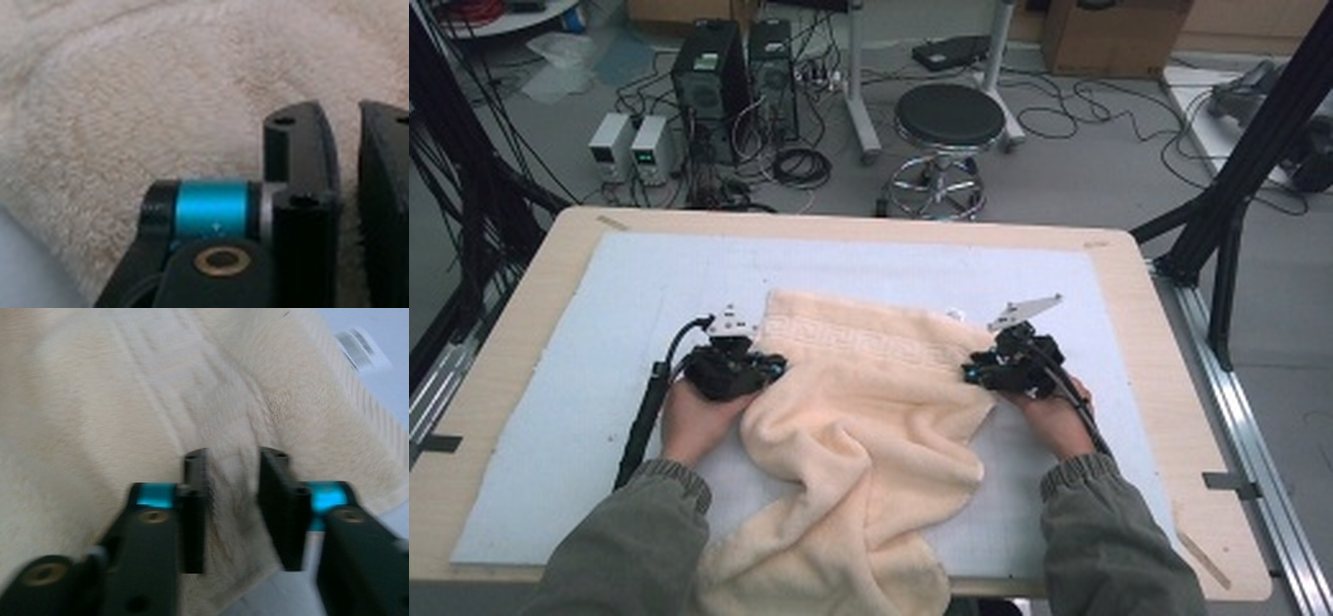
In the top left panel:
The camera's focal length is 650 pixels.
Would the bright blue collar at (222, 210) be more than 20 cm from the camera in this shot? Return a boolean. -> false
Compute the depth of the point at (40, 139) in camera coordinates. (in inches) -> around 4.5 in
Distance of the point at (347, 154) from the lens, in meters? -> around 0.104 m
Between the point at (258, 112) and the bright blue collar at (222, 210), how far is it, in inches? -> around 1.3 in
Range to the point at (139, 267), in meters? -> around 0.076 m
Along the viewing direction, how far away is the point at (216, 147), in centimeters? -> around 10.2 cm
